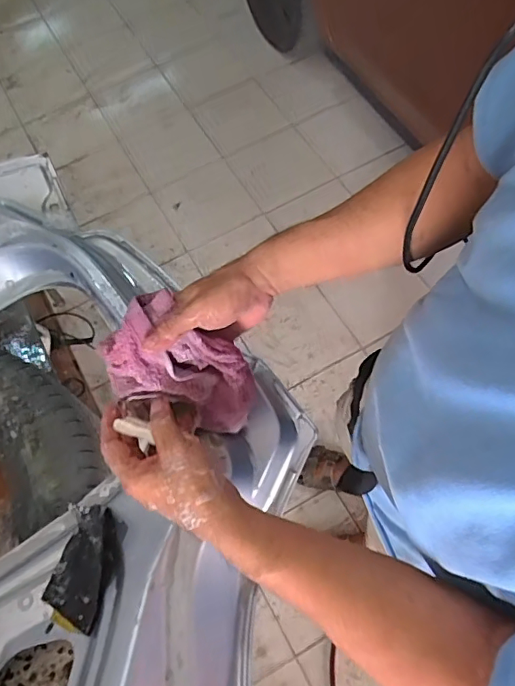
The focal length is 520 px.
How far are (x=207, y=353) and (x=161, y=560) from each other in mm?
200

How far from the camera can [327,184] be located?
1.935 metres

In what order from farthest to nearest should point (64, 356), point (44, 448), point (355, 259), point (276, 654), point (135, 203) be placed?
point (135, 203) > point (64, 356) > point (276, 654) > point (44, 448) > point (355, 259)

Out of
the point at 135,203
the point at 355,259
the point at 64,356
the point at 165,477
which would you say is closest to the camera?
the point at 165,477

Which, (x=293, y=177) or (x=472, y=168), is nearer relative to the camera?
(x=472, y=168)

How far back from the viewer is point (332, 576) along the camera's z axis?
0.391m

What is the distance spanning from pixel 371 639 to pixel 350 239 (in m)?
0.327

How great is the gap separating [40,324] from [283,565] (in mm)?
1185

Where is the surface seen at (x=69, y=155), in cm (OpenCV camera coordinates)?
(-71.1, -71.1, 197.2)

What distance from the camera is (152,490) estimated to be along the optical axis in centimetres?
44.8

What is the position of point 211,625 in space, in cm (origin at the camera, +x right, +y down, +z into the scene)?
(-4.3, 26.2, 47.9)

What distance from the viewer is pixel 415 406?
398 mm

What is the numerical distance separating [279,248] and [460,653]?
34.4 centimetres

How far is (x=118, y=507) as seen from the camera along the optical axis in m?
0.548

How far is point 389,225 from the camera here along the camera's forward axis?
0.484 m

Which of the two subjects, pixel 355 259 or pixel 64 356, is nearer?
pixel 355 259

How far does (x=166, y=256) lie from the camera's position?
177.3 centimetres

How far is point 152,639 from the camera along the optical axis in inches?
17.93

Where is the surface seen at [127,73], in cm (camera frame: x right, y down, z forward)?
(-52.6, -108.7, 211.4)

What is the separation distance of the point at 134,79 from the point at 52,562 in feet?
6.739

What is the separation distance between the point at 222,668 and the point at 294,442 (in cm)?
22.6

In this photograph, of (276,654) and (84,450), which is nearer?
(84,450)

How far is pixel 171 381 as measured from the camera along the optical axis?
508 mm
